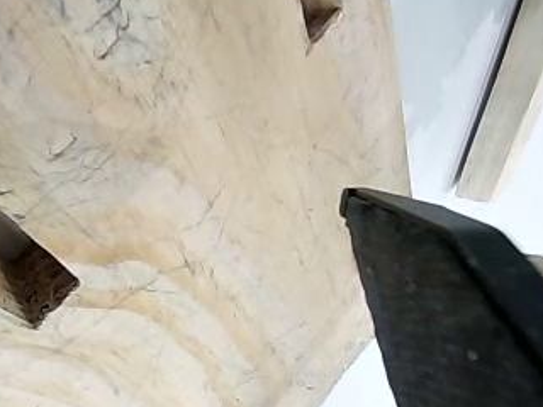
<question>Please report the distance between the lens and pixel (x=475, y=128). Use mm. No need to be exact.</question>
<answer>296 millimeters.</answer>
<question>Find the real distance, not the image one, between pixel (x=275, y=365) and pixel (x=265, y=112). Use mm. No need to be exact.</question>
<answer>115 millimeters.</answer>
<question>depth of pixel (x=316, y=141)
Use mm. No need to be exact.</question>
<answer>155 millimeters.</answer>
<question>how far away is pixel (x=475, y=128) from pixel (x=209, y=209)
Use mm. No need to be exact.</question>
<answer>206 millimeters.</answer>
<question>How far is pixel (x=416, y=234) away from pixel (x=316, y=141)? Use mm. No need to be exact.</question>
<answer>79 millimeters.</answer>
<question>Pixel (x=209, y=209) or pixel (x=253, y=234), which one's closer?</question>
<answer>Pixel (x=209, y=209).</answer>
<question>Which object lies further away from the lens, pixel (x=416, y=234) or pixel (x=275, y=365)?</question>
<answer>Pixel (x=275, y=365).</answer>
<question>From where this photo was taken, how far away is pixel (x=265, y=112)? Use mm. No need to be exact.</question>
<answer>132 millimeters.</answer>
